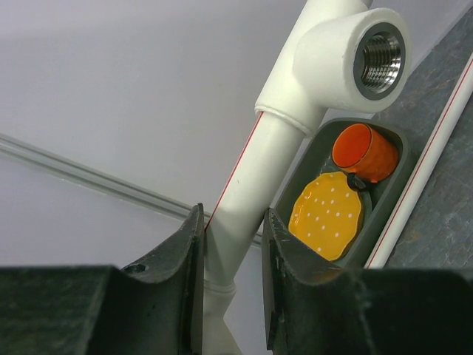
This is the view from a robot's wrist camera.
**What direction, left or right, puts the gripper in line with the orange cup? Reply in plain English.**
Confirmed: right.

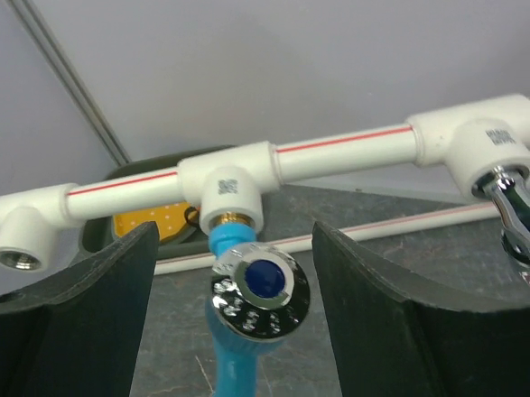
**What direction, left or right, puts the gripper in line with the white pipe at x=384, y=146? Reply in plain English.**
Confirmed: right.

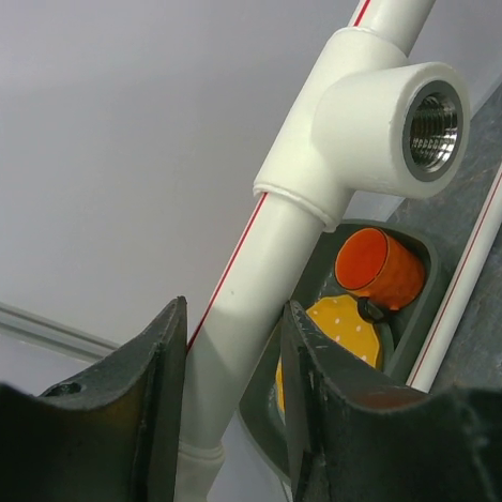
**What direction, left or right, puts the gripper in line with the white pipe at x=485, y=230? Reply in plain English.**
Confirmed: right.

